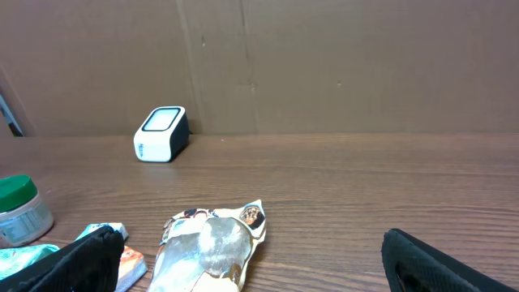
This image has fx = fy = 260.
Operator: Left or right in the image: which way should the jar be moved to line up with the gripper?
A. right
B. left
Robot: A. right
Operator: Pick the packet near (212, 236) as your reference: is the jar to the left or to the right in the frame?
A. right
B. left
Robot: B. left
